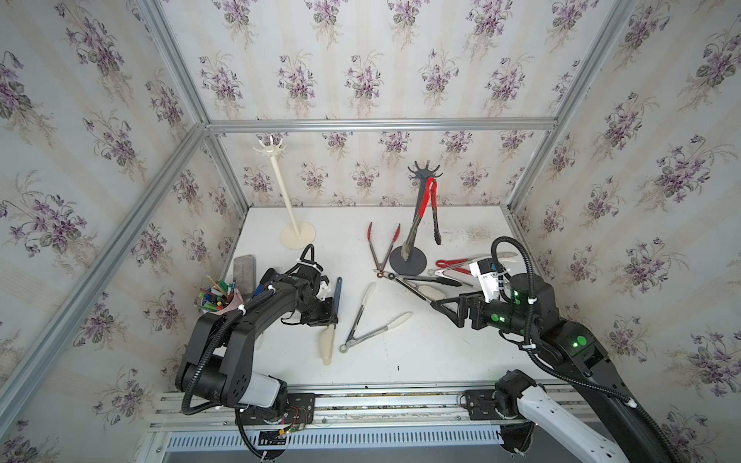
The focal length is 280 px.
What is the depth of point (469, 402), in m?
0.75
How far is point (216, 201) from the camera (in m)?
1.06
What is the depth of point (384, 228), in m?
1.15
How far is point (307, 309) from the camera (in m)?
0.74
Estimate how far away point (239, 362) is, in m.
0.43
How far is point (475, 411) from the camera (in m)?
0.74
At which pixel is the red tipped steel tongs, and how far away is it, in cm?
(379, 265), 102.5 cm
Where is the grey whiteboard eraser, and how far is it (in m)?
(244, 267), 0.996 m
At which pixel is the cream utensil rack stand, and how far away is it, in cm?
(295, 235), 112.1 cm
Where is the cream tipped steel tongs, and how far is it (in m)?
(351, 340), 0.848 m
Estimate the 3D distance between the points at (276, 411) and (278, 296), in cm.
30.2
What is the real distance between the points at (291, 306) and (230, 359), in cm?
19.2
